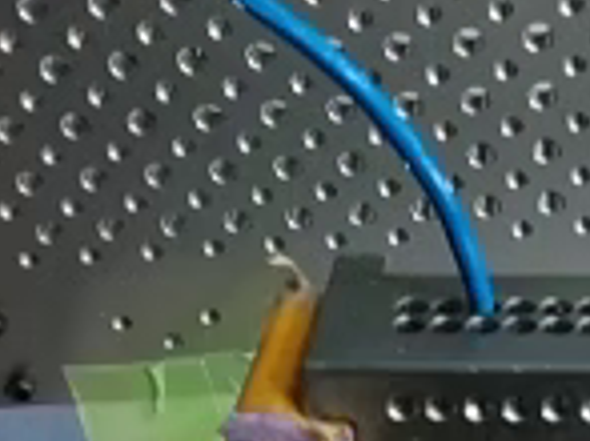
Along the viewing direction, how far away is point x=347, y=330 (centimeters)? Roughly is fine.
11 centimeters.
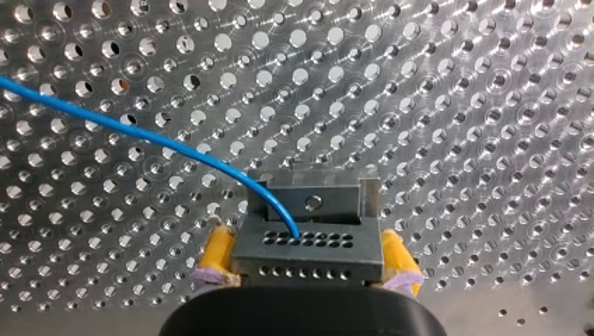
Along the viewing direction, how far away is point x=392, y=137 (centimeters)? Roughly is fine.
25 centimeters.
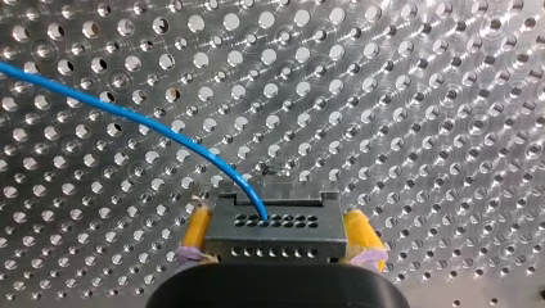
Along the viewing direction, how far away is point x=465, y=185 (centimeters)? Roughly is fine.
27 centimeters.
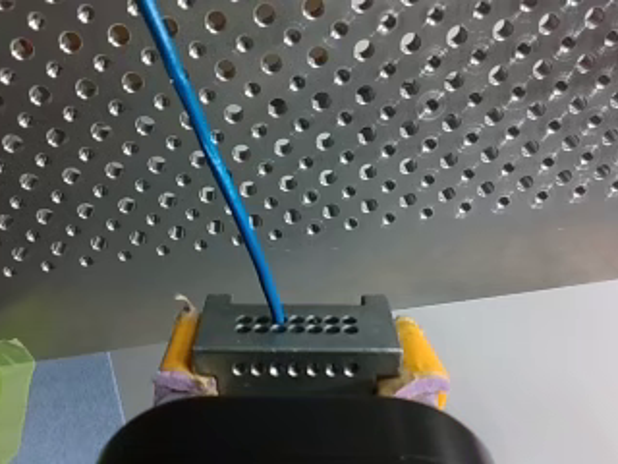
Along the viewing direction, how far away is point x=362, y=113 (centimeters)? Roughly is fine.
27 centimeters.
